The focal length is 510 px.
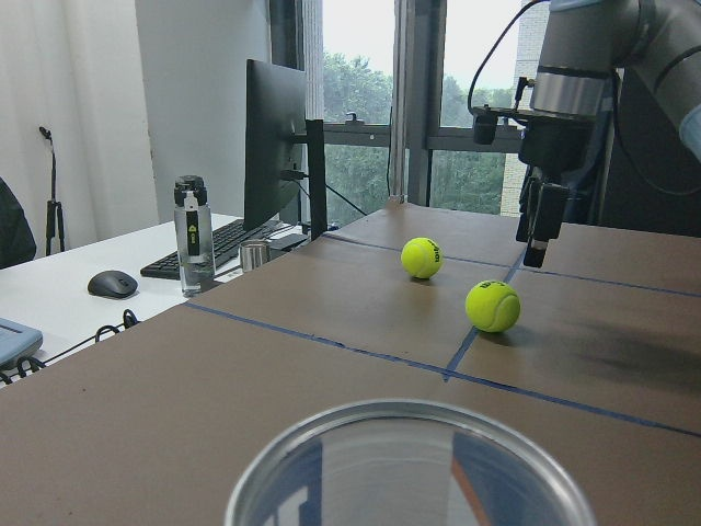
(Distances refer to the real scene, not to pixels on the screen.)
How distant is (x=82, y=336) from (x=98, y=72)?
181.8 centimetres

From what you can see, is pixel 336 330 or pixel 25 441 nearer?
pixel 25 441

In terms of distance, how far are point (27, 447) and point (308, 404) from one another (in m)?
0.25

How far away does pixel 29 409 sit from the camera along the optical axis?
0.50 meters

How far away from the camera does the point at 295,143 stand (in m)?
1.23

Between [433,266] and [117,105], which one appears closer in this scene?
[433,266]

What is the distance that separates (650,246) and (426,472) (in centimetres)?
85.9

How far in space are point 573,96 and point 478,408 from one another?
334mm

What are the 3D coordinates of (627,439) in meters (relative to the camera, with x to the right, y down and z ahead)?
(0.249, 0.157, 0.458)

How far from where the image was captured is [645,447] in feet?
1.47

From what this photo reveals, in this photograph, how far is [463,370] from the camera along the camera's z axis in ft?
1.88

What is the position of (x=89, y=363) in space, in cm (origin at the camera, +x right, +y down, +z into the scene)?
(-29.9, 11.1, 58.1)

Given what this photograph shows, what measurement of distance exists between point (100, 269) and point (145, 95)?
4.236ft

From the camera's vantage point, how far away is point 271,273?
34.61 inches

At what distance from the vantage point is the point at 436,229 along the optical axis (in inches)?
45.83

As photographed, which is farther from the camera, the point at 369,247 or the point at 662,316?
the point at 369,247

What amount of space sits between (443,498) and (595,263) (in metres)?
0.69

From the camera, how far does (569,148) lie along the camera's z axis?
21.57 inches

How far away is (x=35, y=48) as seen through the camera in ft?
7.36

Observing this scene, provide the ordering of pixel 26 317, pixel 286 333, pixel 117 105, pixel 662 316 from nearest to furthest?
pixel 286 333
pixel 662 316
pixel 26 317
pixel 117 105

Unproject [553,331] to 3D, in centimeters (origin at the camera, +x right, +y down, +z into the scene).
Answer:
(26.5, 8.6, 66.6)

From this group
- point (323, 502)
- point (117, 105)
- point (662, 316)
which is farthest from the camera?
point (117, 105)

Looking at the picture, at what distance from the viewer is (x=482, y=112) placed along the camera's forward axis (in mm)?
570
